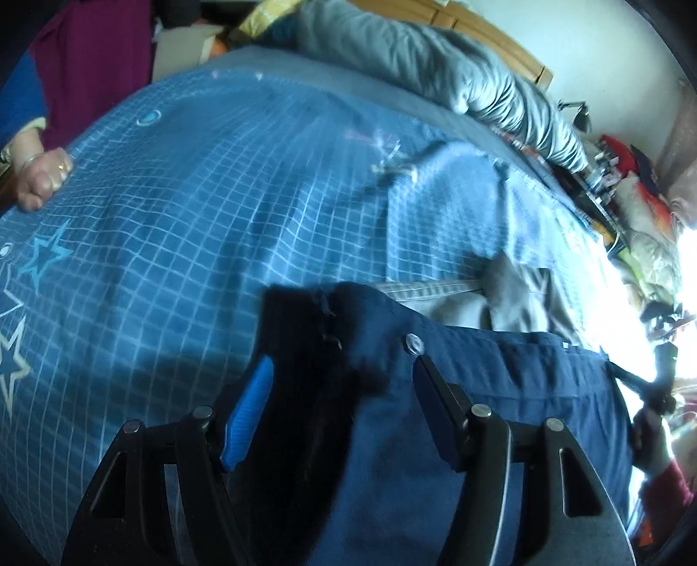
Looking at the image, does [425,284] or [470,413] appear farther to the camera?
[425,284]

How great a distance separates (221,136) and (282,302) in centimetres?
22.3

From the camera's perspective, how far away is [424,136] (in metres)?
0.471

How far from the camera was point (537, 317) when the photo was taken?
233mm

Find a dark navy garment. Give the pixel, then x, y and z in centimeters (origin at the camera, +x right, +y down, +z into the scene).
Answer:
(544,395), at (16.6, 8.7, 16.2)

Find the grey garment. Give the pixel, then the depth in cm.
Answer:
[471,301], 22.4 cm

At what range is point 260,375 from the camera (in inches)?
3.89

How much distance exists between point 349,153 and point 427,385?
12.29 inches

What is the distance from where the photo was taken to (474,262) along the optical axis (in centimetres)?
27.6

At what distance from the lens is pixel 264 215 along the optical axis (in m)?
0.205

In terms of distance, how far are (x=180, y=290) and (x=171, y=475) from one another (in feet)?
0.359

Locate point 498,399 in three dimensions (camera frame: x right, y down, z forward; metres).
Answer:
(0.109, 0.077, 0.154)

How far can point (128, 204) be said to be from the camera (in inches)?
6.07

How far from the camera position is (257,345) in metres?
0.149

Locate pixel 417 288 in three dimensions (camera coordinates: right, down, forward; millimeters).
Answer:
(63, -1, 222)

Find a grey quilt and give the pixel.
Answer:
[436, 61]

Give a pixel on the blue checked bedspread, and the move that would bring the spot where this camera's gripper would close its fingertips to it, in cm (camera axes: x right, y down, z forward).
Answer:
(218, 218), offset (-9.6, -9.0, 5.4)

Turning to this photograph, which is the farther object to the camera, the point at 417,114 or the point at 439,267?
the point at 417,114

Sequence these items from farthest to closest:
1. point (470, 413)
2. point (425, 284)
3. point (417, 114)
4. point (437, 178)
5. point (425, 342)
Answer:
point (417, 114), point (437, 178), point (425, 284), point (425, 342), point (470, 413)

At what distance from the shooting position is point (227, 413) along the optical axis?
7.2 cm

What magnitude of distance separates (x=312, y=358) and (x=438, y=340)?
0.263ft
